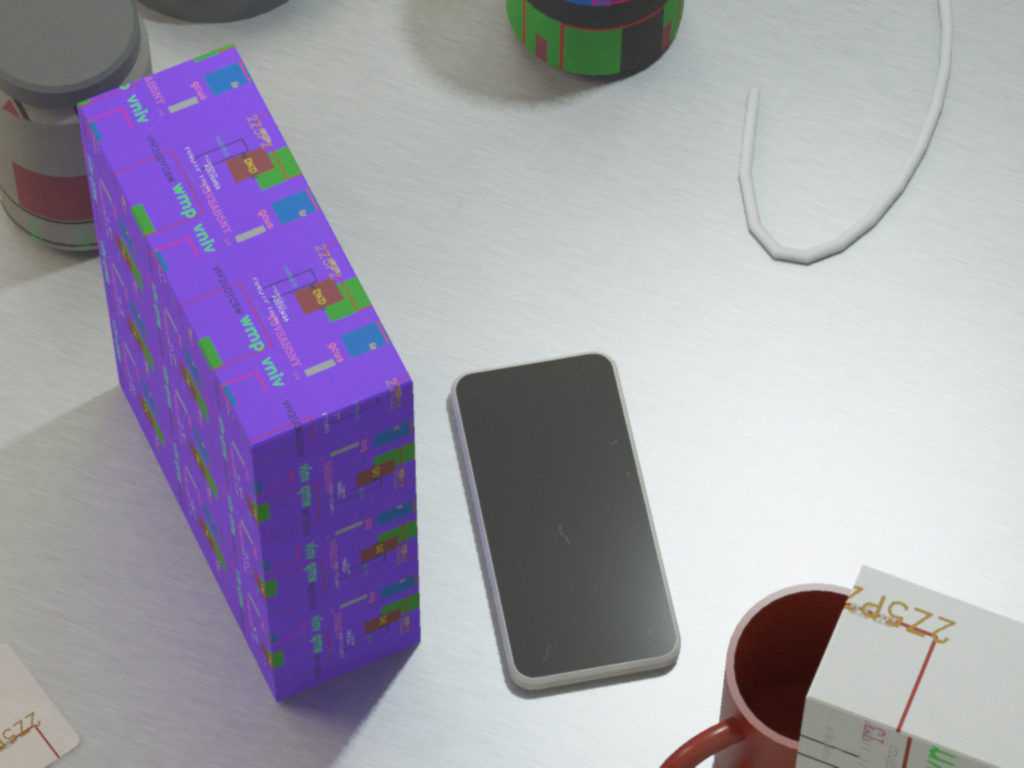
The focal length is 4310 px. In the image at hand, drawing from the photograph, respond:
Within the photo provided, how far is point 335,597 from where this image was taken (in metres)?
1.608

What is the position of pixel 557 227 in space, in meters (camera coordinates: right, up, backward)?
(0.019, 0.064, -1.768)

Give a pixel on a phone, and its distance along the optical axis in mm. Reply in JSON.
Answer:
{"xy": [564, 520], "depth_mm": 1692}

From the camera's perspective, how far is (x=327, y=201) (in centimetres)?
177.3

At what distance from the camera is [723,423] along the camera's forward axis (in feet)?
5.653

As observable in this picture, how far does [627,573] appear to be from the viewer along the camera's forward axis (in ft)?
5.515

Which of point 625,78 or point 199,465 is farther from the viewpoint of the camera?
point 625,78

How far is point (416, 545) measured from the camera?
1.602 m

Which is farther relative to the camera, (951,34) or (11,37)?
(951,34)

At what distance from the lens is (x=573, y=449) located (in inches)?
67.23

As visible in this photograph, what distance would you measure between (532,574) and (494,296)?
13.2 cm

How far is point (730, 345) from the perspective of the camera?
1.741m

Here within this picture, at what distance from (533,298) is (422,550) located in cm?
12.3

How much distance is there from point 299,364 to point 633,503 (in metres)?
0.239

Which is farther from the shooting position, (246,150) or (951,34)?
(951,34)

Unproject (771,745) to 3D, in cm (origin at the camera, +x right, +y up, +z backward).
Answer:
(9.4, -13.2, -156.8)

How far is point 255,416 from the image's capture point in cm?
148.7

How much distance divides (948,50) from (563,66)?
0.162 meters
